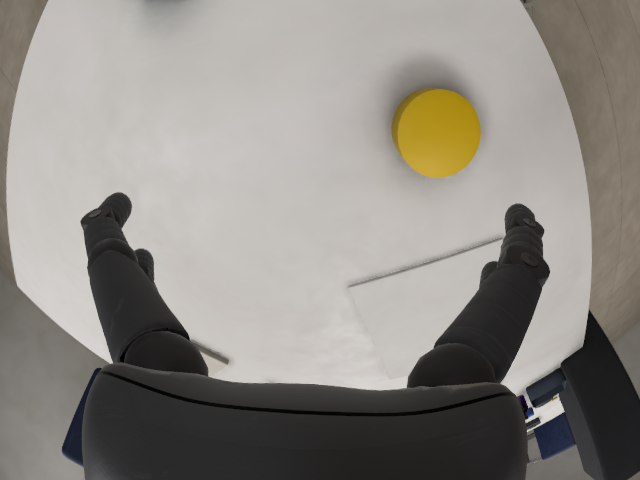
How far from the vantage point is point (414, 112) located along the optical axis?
0.177m

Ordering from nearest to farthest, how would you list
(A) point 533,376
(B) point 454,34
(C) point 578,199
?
1. (B) point 454,34
2. (C) point 578,199
3. (A) point 533,376

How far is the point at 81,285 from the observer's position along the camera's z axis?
34.4 cm

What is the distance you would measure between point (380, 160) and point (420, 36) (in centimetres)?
11.8

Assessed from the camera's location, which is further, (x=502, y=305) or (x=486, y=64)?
(x=486, y=64)

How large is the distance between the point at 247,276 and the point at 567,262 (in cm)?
47.8

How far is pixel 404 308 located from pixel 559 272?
27.6 centimetres

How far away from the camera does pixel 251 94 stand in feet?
0.638

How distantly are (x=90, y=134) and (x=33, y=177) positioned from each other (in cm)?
17.5

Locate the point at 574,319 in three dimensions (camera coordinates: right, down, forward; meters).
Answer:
(0.574, 0.179, 0.386)

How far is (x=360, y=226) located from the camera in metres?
0.266

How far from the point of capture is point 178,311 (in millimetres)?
357

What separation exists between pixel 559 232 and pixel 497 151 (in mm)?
179

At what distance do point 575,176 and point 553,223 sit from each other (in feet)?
0.230

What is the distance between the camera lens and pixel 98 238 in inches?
2.76

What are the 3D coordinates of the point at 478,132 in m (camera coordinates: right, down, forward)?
(0.132, -0.090, 0.183)

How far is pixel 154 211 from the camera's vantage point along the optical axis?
0.259m

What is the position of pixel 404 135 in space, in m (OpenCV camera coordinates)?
(0.066, -0.081, 0.189)

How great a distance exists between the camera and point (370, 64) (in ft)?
0.586

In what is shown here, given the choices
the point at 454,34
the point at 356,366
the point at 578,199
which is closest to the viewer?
the point at 454,34

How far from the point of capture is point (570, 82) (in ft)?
2.256

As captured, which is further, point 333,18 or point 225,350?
point 225,350

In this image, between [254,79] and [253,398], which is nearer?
[253,398]
